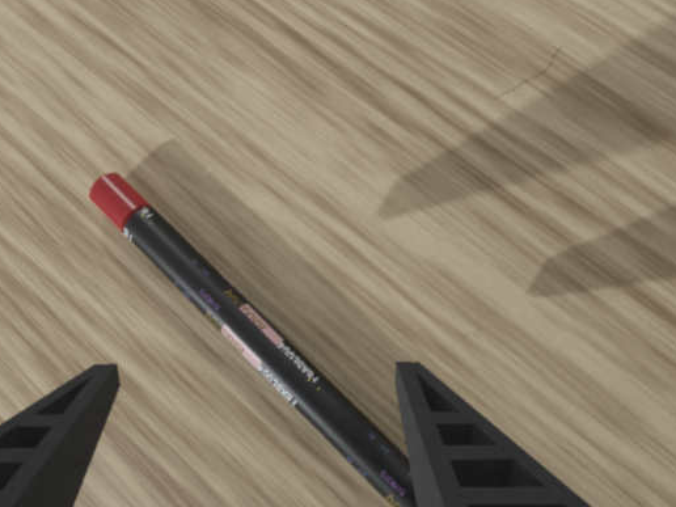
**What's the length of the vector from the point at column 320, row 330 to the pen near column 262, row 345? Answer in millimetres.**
Just about 14 mm.

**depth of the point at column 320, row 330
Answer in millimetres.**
I'd estimate 128 mm.

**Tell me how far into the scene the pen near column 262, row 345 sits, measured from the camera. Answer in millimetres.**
I'd estimate 121 mm.

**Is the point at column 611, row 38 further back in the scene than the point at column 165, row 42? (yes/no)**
No.

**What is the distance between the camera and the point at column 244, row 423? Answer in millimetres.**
130 mm, roughly.

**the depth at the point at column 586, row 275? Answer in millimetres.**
Somewhere near 117 mm.

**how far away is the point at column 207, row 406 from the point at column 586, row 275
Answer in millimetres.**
It's about 84 mm.

